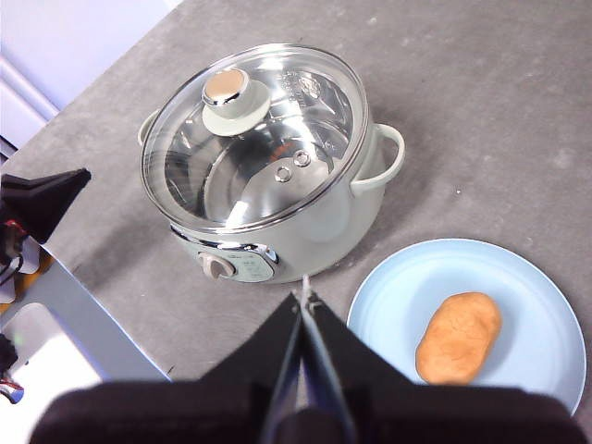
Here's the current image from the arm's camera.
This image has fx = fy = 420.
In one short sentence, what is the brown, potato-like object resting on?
It is resting on a light blue plate.

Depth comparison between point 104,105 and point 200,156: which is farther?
point 104,105

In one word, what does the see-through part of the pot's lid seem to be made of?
Glass

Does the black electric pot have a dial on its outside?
The electric pot is pale off-white rather than black, and it does have a dial on its outside.

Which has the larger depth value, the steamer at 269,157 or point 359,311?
the steamer at 269,157

